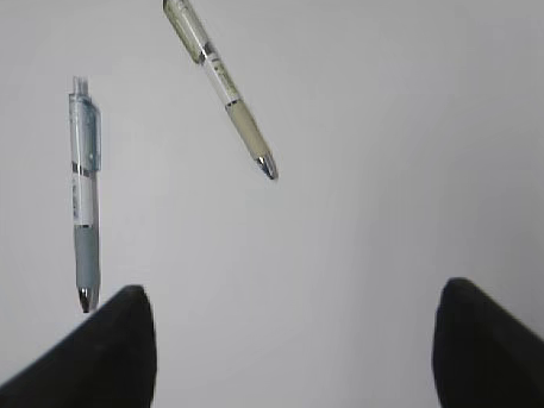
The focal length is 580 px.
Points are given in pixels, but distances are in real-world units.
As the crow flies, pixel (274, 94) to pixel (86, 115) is 5 inches.
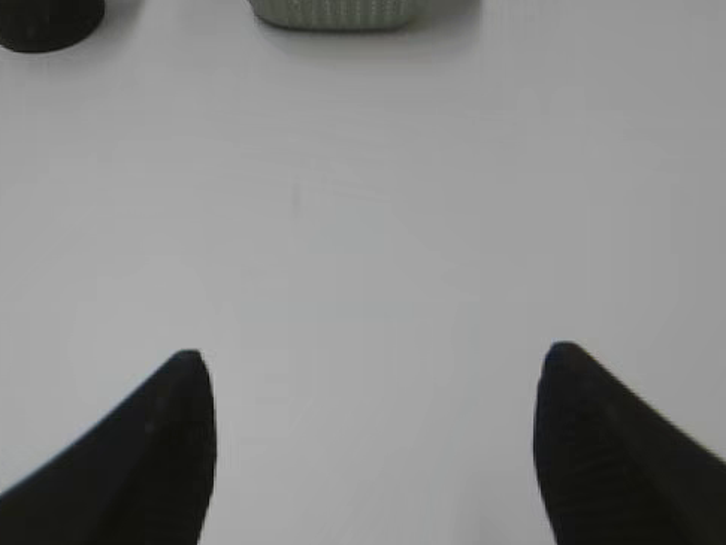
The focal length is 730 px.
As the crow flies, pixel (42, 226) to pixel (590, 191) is 12 inches.
